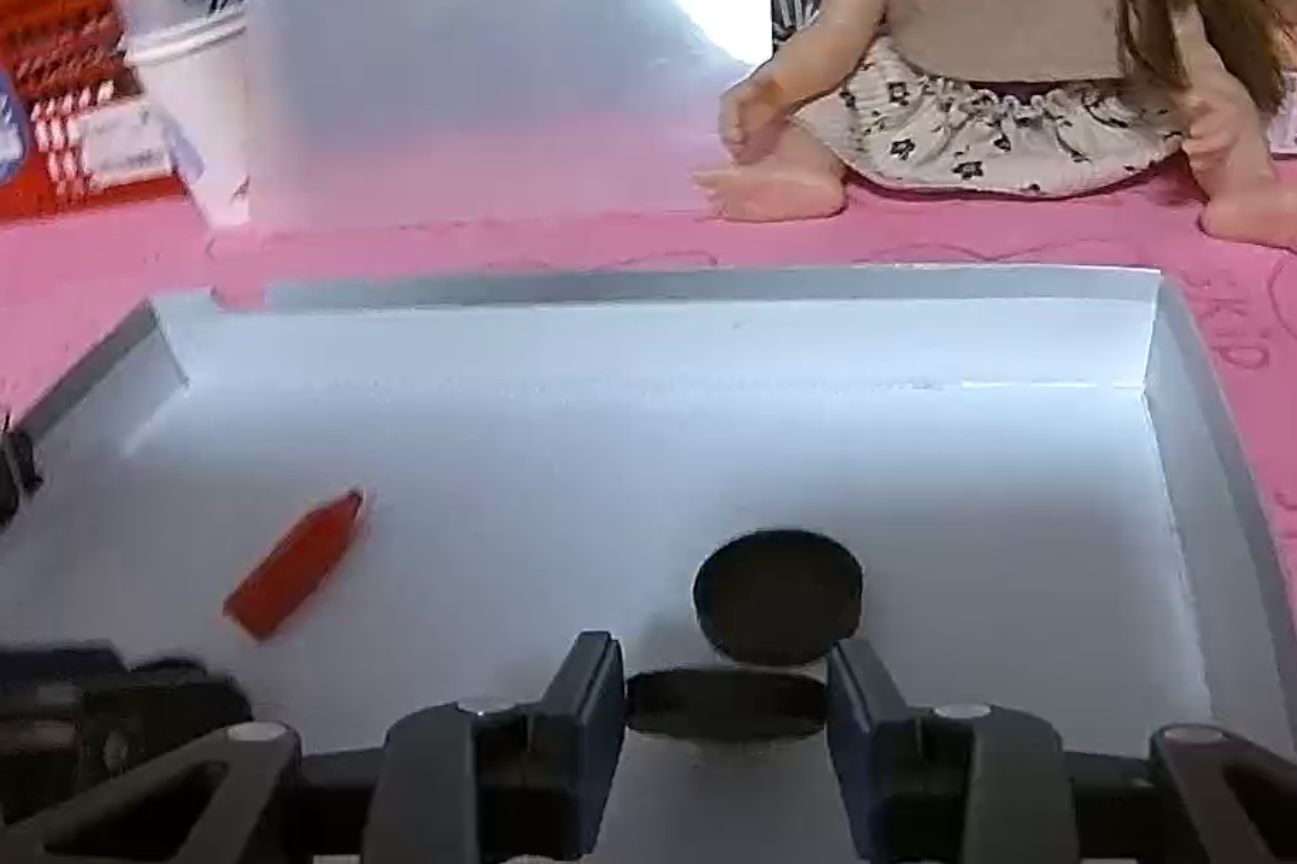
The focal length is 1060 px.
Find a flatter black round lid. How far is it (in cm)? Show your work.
Location: (776, 595)
Opposite edges: (694, 597), (862, 597)
Apparent size = 862 − 694 = 168 px
True size ≈ 3.3 cm
Distance = focal length × true size / apparent size = 1060 × 3.3 / 168 = 20.8 cm
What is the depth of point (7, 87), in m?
0.485
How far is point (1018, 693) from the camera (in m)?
0.185
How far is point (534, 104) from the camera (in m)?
0.403
